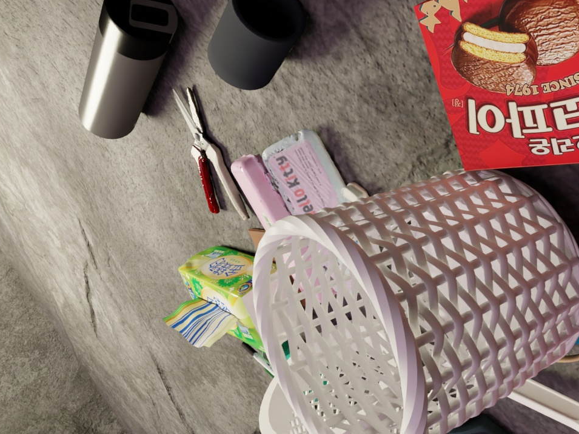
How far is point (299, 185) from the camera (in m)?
0.616
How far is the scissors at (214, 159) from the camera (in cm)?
76.3
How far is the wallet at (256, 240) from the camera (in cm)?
77.8
